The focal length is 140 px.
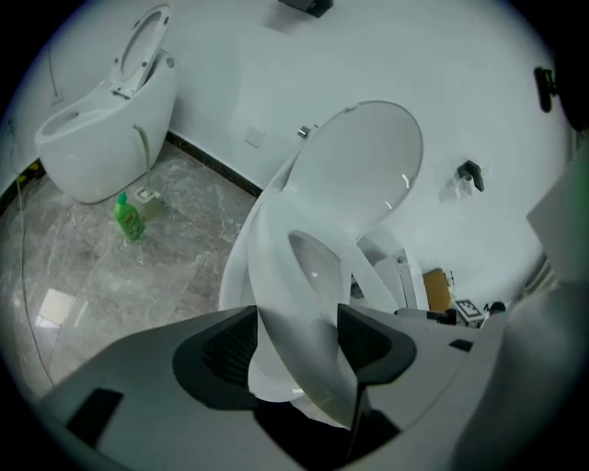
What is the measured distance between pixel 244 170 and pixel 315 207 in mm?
585

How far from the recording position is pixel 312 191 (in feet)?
1.33

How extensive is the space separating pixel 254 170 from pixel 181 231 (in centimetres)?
51.1

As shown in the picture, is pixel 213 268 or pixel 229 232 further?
pixel 229 232

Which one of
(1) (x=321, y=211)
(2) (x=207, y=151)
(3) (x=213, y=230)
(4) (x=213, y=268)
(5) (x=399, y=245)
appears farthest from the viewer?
(5) (x=399, y=245)

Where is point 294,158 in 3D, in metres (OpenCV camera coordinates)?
(-0.006, -0.217, 0.357)

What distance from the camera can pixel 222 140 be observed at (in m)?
0.65

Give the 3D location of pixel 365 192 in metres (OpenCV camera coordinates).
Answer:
(0.217, -0.137, 0.396)

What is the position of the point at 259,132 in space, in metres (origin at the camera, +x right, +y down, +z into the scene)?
(-0.187, -0.527, 0.599)

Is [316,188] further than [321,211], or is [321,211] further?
[321,211]

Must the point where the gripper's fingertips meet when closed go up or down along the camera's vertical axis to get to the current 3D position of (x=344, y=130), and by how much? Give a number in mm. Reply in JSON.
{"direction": "up", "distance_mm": 329}

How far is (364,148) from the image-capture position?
32.3cm

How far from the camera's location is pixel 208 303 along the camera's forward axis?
47.2 cm

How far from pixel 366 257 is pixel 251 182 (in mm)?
1020

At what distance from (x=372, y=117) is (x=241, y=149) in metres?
0.67

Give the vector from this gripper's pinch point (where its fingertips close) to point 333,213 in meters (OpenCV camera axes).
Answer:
(0.117, -0.129, 0.340)

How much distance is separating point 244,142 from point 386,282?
1.13 meters

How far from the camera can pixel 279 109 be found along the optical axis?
1.650 ft

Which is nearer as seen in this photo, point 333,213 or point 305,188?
point 305,188

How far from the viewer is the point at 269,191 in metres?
0.39

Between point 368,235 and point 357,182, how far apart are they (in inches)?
24.75

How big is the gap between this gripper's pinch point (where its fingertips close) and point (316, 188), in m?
0.35

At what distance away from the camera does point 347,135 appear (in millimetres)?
306

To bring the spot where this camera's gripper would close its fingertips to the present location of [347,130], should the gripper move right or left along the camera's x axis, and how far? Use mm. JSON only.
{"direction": "right", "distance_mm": 125}

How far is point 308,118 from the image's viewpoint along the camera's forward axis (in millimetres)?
513

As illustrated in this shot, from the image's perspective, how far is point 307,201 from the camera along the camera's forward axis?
1.394ft

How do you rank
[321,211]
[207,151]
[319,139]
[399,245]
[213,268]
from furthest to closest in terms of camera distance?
[399,245] > [207,151] > [213,268] > [321,211] > [319,139]
